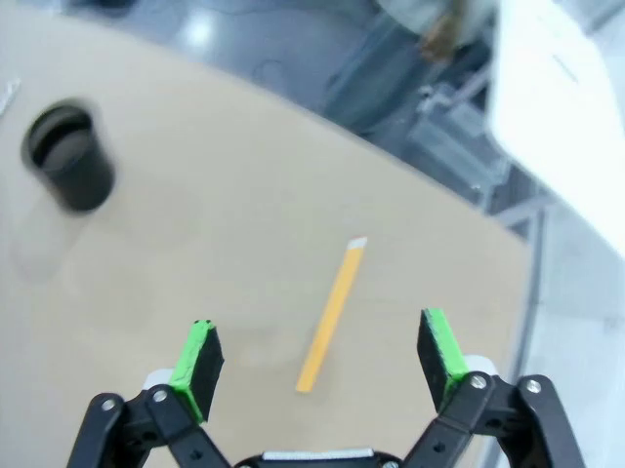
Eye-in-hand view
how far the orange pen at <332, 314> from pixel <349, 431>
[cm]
They're about 13.4 cm apart.
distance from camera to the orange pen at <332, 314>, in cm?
Depth: 38.2 cm.
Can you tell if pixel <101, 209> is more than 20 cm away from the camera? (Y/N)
Y.
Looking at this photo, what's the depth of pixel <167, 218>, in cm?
Roughly 36.1 cm.
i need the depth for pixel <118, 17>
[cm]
143.1 cm.
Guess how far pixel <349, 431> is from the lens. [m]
Pixel <349, 431> sits about 0.348 m away.
